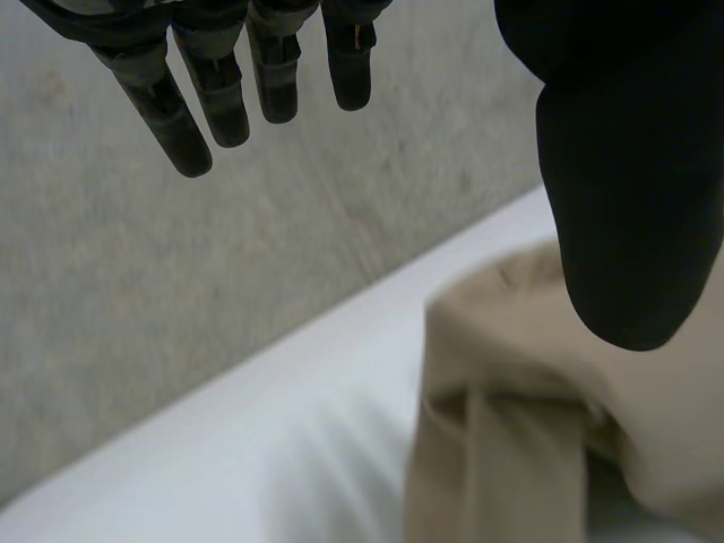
The range from the camera to the spot at pixel <317, 131> is sixty-two centimetres.
The range from the camera to the spot at pixel <315, 234> is sixty-four centimetres.
The range from the camera to the spot at pixel <127, 252> is fifty-five centimetres.
The range from the camera to the spot at pixel <420, 135> is sixty-eight centimetres.
The range from the camera to the spot at pixel <192, 379> is sixty centimetres.
